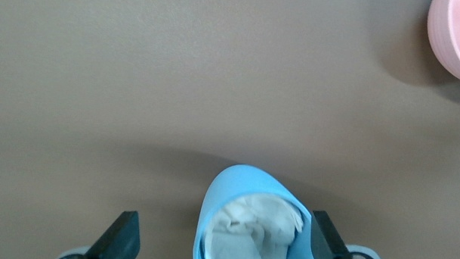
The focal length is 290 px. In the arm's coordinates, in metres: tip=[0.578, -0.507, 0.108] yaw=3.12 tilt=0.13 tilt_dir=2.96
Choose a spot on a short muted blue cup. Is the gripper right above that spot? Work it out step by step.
Short muted blue cup: at (240, 180)
Spot straight below the gripper: (223, 200)
Offset right in the picture ≈ 0.015 m
Offset up in the picture ≈ -0.001 m
Picture right, in the arm's axes = (cos(yaw), sin(yaw)) = (cos(3.12), sin(3.12)) = (-1.000, 0.022)
Picture up, in the arm's axes = (-sin(yaw), cos(yaw)) = (-0.022, -1.000)
Move = offset right × picture right + offset up × picture up = 0.015 × (-1.000, 0.022) + (-0.001) × (-0.022, -1.000) = (-0.015, 0.001) m
New position = tip + move = (0.578, -0.507) + (-0.015, 0.001) = (0.563, -0.506) m
Length of the move = √((-0.015)² + 0.001²) = 0.015 m
Lined up (within 0.02 m)? 0.015 < 0.02, so yes
